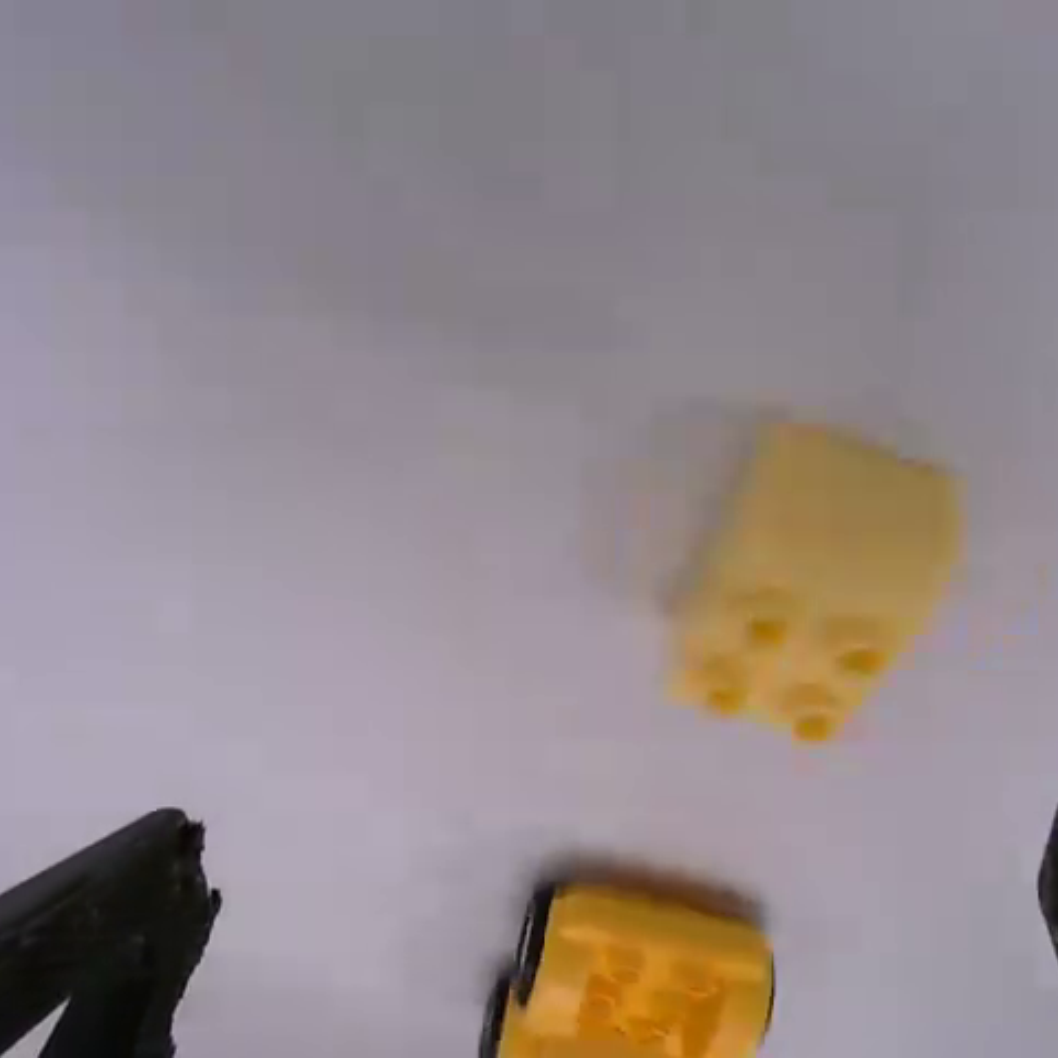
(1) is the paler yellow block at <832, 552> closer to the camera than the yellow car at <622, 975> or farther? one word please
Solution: Closer
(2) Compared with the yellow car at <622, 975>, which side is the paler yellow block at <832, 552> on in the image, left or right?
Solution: Right
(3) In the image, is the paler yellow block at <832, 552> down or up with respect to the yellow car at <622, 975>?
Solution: Up
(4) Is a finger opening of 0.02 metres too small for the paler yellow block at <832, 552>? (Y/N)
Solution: Y
